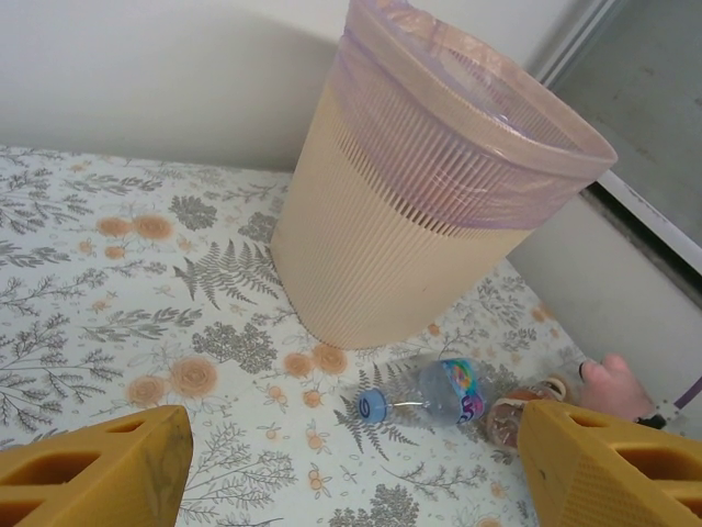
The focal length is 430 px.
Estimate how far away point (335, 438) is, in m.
0.42
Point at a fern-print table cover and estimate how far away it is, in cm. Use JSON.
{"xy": [143, 296], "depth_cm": 42.9}
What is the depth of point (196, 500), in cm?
33.0
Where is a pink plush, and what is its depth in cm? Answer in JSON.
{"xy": [612, 390], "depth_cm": 55.2}
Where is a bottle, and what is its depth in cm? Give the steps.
Pixel: (450, 392)
Endpoints: (422, 368), (428, 426)
Span in the image = sqrt((428 - 422)^2 + (426 - 368)^2) = 58 px
Actual span: about 6.3 cm
Depth = focal length * actual span / span in the image = 430 * 6.3 / 58 = 46.7 cm
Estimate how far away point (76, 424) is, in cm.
32.9
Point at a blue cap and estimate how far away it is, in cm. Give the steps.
Pixel: (371, 400)
Endpoints: (372, 389), (372, 423)
Span in the image = 423 - 389 = 34 px
Actual span: about 3.2 cm
Depth = focal length * actual span / span in the image = 430 * 3.2 / 34 = 40.5 cm
